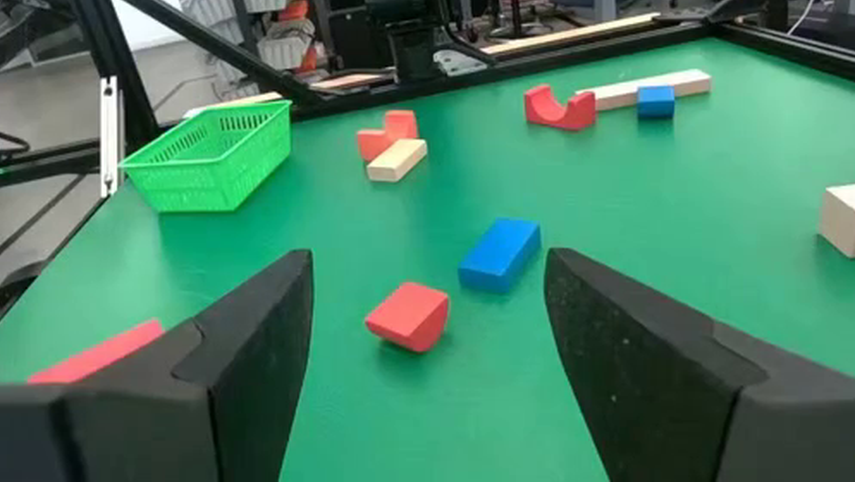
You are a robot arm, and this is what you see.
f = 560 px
> Does the extended centerline of the gripper come within 5 centimeters of the red bar block located at (408, 321)? Answer in JSON.
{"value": false}
> I'd like the distance from the camera to the red bar block located at (408, 321). [centimetres] Answer in JSON.
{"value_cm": 29.0}
